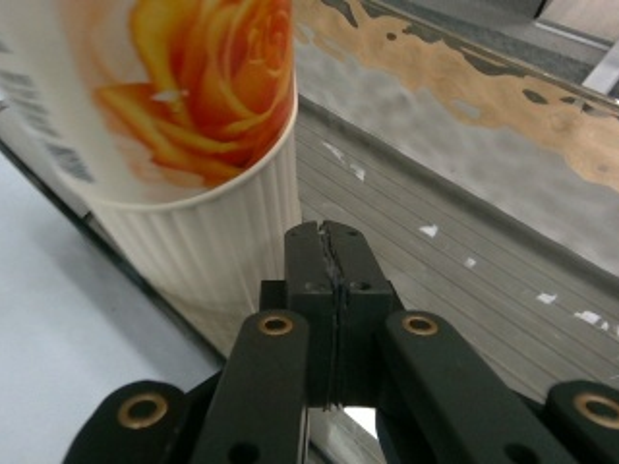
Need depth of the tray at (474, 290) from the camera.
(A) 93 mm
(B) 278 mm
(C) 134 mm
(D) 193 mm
(D)
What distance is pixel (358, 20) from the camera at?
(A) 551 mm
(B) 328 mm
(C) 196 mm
(C)
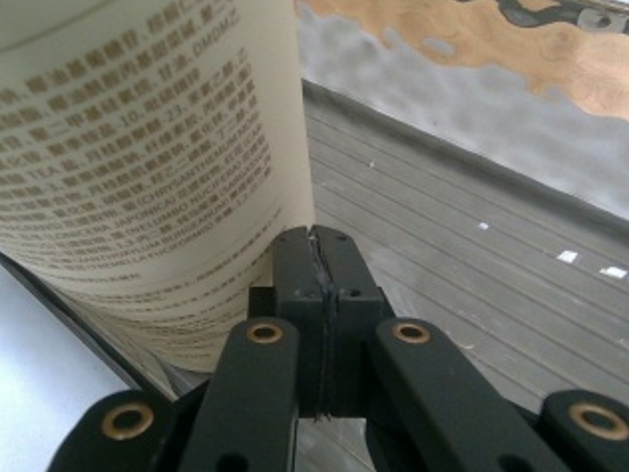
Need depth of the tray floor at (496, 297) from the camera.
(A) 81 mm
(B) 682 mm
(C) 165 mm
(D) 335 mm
(C)
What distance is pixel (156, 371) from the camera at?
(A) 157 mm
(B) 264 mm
(A)
